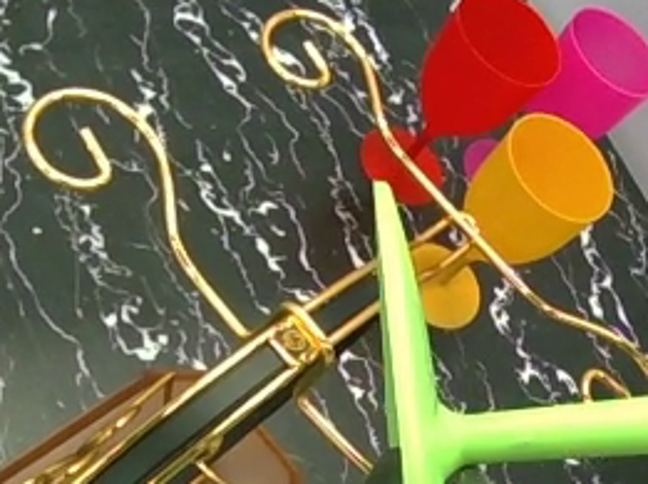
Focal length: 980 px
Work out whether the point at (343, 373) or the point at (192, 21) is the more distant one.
The point at (192, 21)
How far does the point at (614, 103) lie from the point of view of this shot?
Approximately 71.3 cm
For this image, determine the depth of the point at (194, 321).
Approximately 65.4 cm
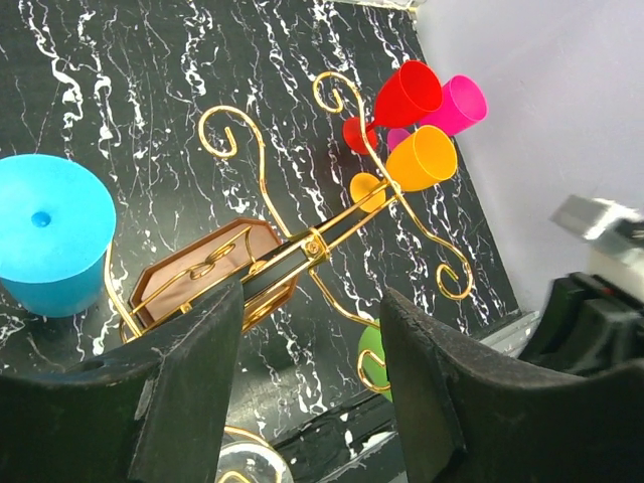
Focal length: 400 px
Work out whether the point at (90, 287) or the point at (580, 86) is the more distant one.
The point at (580, 86)
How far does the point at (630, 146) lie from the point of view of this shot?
Approximately 62.7 cm
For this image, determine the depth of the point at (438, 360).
Approximately 8.0 cm
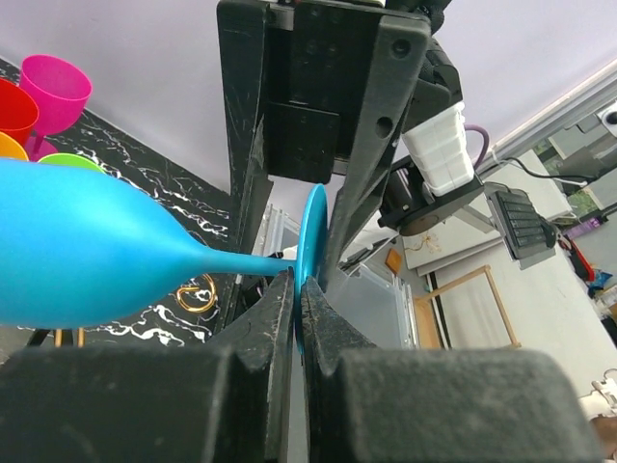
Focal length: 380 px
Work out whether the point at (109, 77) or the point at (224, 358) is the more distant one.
The point at (109, 77)
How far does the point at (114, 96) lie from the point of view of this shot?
Approximately 74.2 cm
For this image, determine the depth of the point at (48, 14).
Approximately 64.7 cm
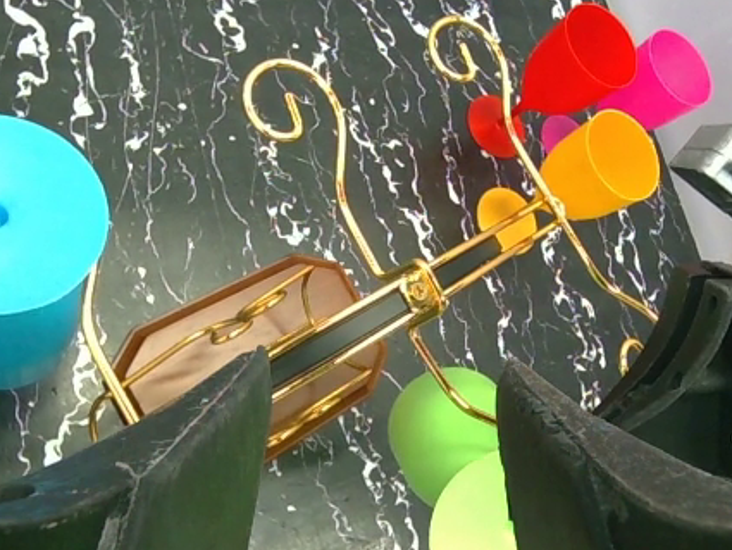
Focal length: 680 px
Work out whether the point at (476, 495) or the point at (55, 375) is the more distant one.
The point at (55, 375)
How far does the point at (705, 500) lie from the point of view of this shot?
Approximately 7.0 cm
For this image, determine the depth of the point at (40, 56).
Approximately 54.5 cm
